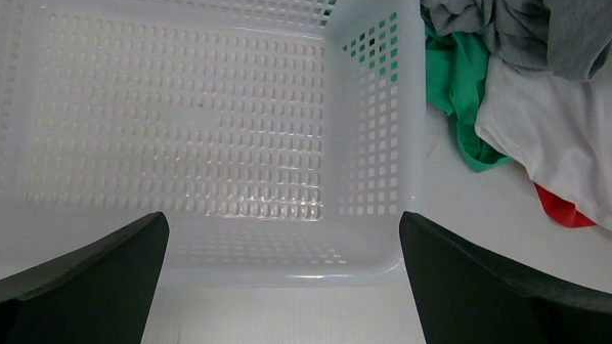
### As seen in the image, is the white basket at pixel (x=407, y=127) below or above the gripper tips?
above

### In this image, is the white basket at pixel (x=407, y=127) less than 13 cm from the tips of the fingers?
no

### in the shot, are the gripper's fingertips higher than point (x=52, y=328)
yes

